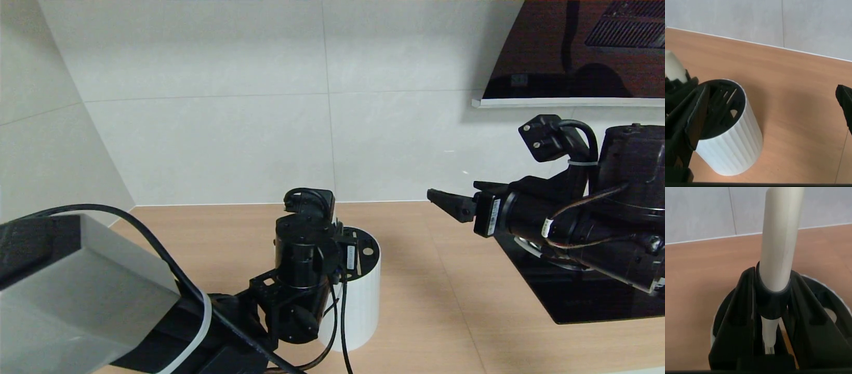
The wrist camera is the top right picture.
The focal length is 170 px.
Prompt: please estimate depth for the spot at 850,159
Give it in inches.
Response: 15.9 in.

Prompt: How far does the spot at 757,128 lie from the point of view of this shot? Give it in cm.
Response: 39.3 cm.

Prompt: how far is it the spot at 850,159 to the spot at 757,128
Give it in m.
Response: 0.237 m.

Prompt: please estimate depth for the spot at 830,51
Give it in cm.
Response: 62.0 cm.

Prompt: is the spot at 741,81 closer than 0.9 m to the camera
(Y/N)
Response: Y.

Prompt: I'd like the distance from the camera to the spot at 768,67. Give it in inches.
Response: 25.7 in.

